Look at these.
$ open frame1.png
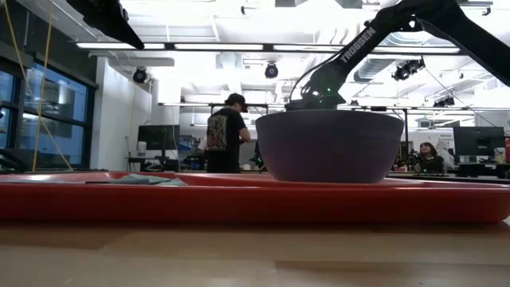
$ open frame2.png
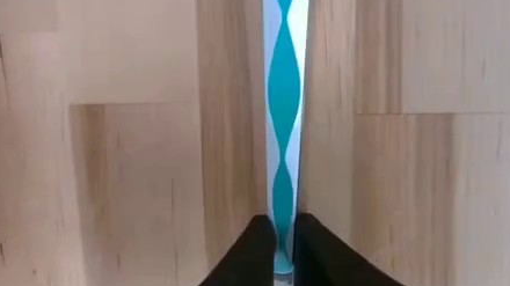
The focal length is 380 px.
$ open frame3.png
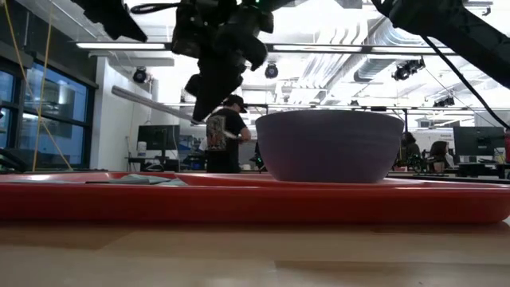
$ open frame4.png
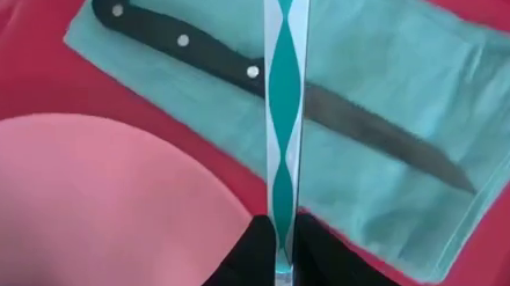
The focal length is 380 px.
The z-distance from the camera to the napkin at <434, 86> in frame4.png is 19cm.
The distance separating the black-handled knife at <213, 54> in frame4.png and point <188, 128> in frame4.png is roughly 4cm.
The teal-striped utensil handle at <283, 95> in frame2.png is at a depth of 10cm.
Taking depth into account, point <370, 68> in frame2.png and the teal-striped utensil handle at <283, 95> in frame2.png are 2cm apart.
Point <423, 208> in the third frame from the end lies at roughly 10cm from the camera.
